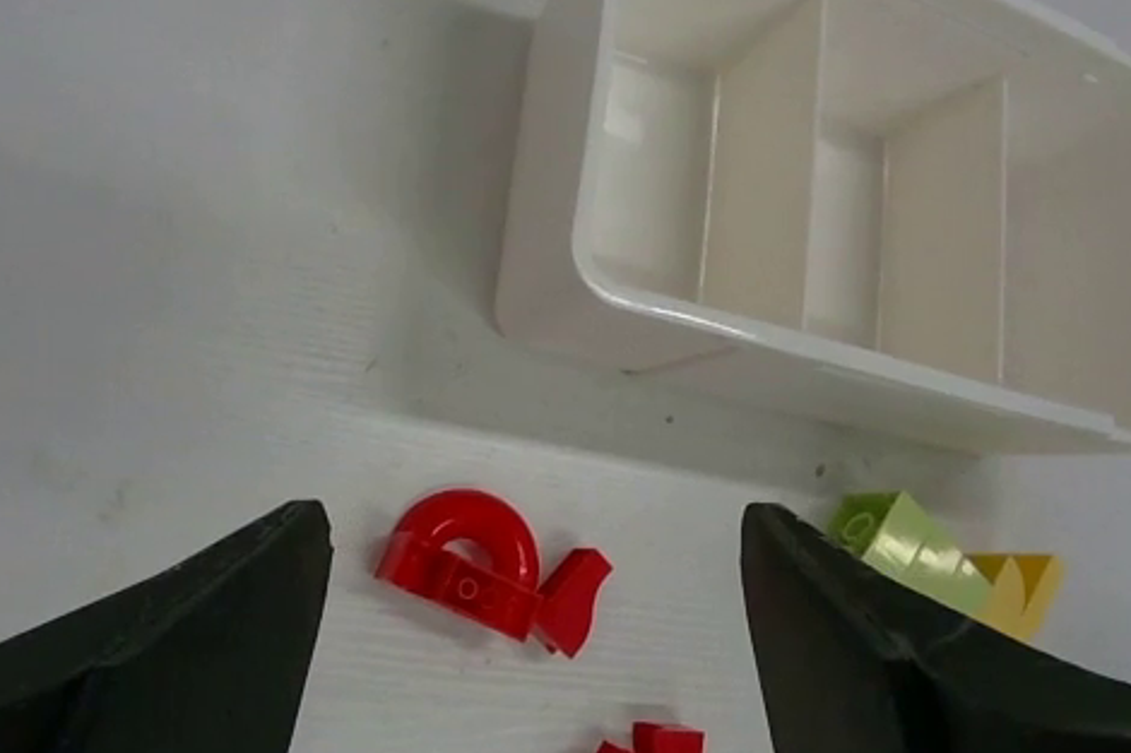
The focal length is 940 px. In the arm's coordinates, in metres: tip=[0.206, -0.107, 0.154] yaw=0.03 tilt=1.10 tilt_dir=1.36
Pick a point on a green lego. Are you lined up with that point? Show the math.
Green lego: at (891, 532)
Where the gripper would land if it went straight down: (354, 541)
Offset right in the image ≈ 0.186 m
Offset up in the image ≈ 0.002 m
Image right, in the arm's axes = (cos(yaw), sin(yaw)) = (cos(0.03), sin(0.03)) = (1.000, 0.030)
Image up, in the arm's axes = (-sin(yaw), cos(yaw)) = (-0.030, 1.000)
Move = offset right × image right + offset up × image up = 0.186 × (1.000, 0.030) + 0.002 × (-0.030, 1.000) = (0.186, 0.008) m
New position = tip + move = (0.206, -0.107) + (0.186, 0.008) = (0.392, -0.099) m
Distance to move = √(0.186² + 0.008²) = 0.186 m
Lined up (within 0.02 m)? 0.186 ≥ 0.02, so no
